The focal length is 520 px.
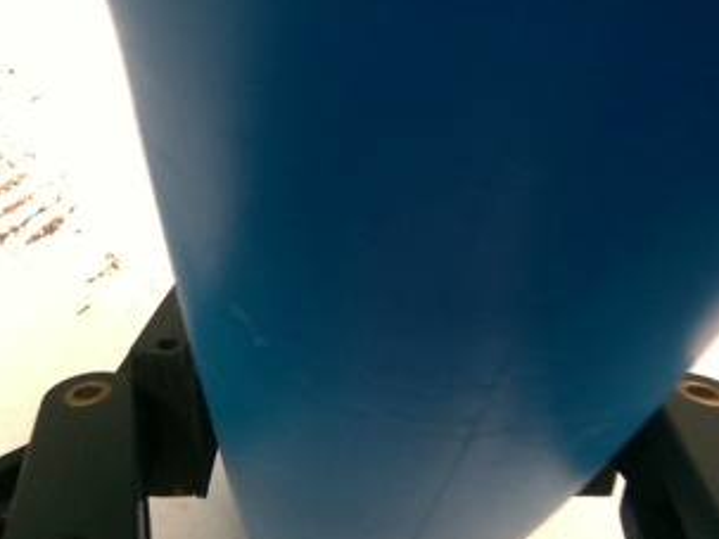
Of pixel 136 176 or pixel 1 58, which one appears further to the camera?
pixel 1 58

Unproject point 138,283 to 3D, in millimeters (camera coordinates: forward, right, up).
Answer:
(179, -80, -5)

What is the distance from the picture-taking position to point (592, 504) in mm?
148

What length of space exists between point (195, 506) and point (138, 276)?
3.33 inches

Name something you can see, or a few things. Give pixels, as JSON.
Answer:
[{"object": "blue bottle", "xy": [471, 222]}]

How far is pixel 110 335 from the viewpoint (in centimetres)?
16.4

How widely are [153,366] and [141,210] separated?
0.466ft

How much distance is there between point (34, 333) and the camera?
0.16m

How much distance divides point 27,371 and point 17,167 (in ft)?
0.34

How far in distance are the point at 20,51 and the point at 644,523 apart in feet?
1.10

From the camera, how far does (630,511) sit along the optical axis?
2.98 inches

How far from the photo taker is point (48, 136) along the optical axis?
0.22 metres

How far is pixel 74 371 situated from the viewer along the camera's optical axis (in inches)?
6.08

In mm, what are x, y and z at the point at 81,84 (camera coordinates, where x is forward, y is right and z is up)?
(252, -143, 96)

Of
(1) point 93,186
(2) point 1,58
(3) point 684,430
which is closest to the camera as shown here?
(3) point 684,430

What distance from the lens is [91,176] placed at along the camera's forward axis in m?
0.21

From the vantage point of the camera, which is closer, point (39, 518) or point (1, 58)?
point (39, 518)

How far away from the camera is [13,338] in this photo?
16.0 centimetres
